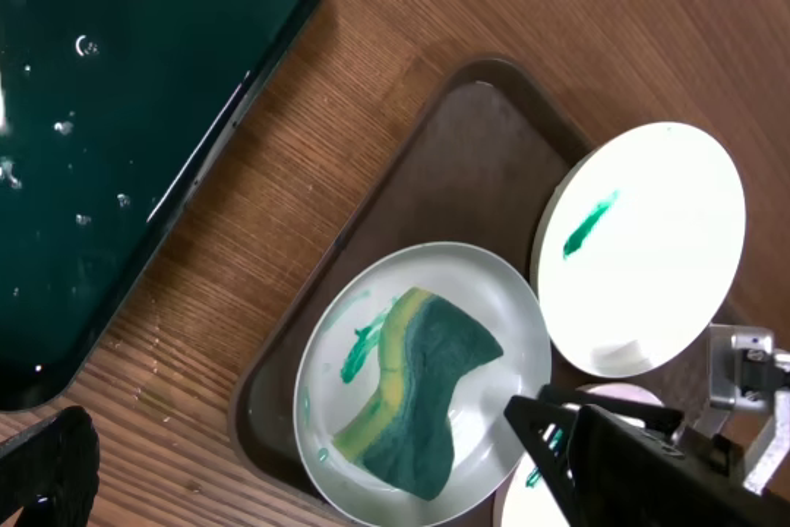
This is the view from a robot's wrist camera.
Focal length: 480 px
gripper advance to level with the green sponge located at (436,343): 16.0 cm
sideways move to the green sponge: 6.1 cm to the right
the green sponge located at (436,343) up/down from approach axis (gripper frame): 9.2 cm down
